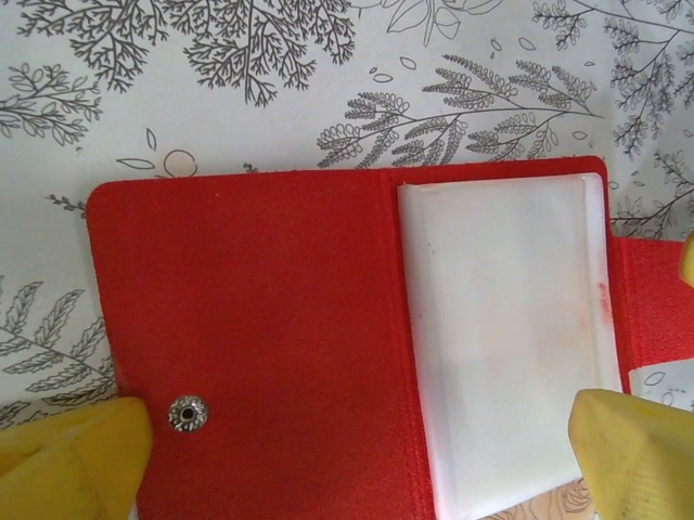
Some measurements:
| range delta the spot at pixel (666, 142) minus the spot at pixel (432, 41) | 3.9 cm |
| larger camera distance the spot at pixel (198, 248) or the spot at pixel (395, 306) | The spot at pixel (395, 306) |
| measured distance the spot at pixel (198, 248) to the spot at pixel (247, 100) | 4.1 cm |
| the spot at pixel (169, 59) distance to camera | 10.1 cm |
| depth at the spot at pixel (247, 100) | 10.8 cm |
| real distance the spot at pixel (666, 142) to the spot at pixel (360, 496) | 17.4 cm |
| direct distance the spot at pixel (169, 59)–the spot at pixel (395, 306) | 8.5 cm |
